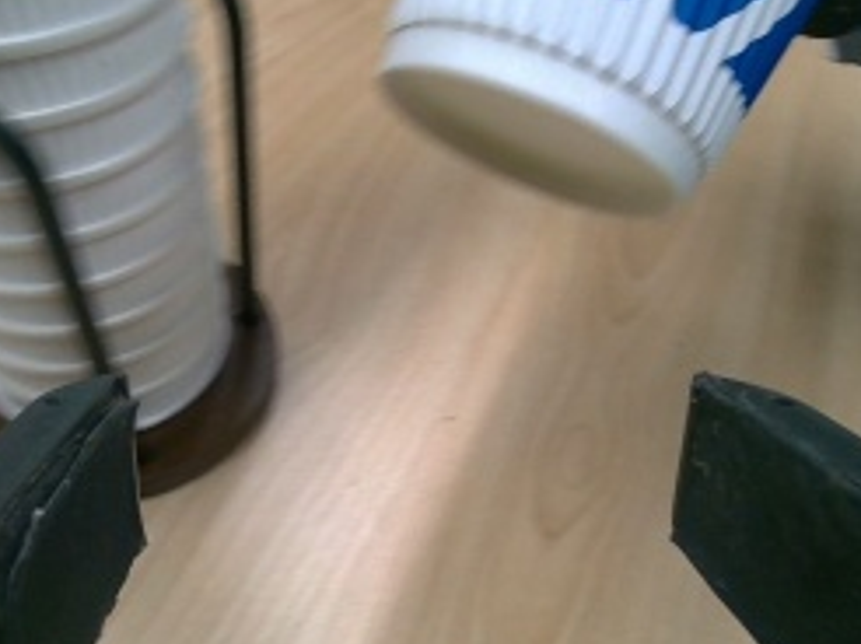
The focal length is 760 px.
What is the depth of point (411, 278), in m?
0.291
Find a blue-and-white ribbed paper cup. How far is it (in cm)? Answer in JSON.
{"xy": [582, 68], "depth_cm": 10.5}
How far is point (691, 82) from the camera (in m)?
0.105
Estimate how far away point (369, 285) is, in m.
0.288
